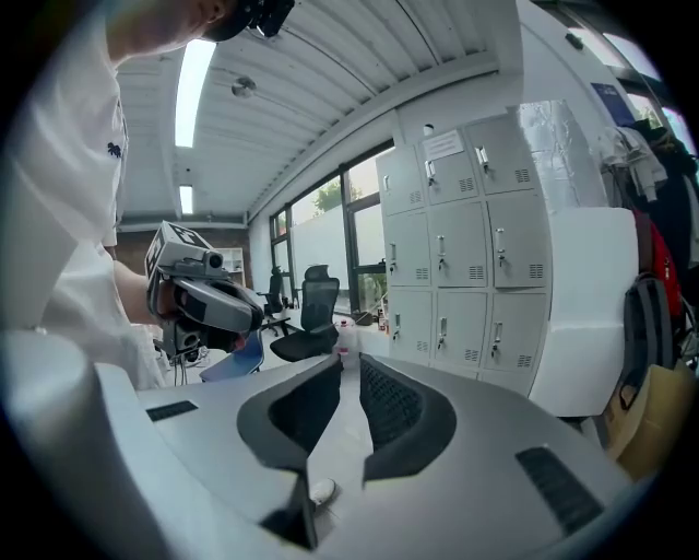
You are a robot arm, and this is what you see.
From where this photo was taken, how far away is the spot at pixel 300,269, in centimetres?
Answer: 318.6
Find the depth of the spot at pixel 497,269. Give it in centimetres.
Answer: 62.3
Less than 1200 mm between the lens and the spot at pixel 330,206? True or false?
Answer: False
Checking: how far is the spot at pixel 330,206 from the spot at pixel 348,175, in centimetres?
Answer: 55.6
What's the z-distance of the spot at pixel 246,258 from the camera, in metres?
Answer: 4.206
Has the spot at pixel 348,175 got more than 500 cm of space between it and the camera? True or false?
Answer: False
